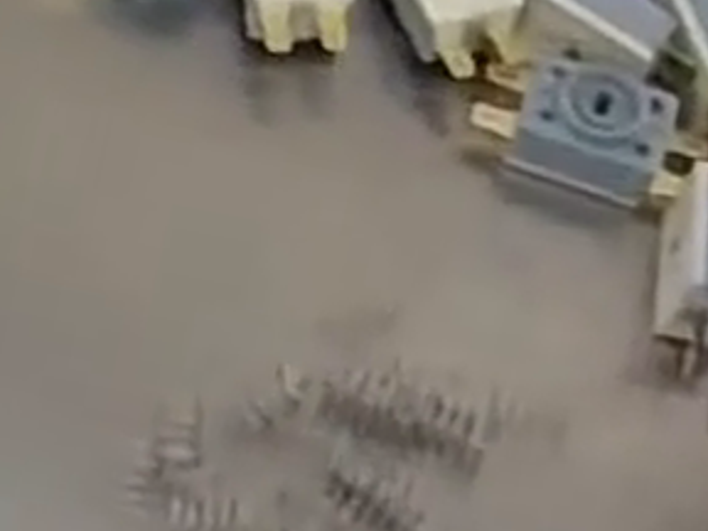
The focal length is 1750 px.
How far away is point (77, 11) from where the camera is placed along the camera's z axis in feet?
1.584

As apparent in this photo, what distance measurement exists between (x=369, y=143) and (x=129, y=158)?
0.212 feet

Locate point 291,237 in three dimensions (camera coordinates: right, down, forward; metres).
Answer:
(-0.016, -0.007, 0.451)

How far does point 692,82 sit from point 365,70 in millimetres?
86

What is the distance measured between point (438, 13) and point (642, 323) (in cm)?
9.6

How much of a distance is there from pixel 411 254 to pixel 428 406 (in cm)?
5.1

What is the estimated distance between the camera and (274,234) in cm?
45.1

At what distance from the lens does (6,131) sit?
0.461m

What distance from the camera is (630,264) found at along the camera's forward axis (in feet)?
1.527

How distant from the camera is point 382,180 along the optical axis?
0.463 metres

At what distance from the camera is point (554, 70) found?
462mm

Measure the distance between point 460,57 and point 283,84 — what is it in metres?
0.050

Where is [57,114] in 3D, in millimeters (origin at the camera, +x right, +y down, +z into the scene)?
(-80, -41, 466)

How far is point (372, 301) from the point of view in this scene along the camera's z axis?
43.9 cm

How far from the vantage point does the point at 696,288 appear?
0.425 metres

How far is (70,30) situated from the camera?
0.481 meters

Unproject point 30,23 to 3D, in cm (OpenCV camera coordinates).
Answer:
(-9.0, -6.8, 48.0)

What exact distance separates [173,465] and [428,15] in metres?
0.145
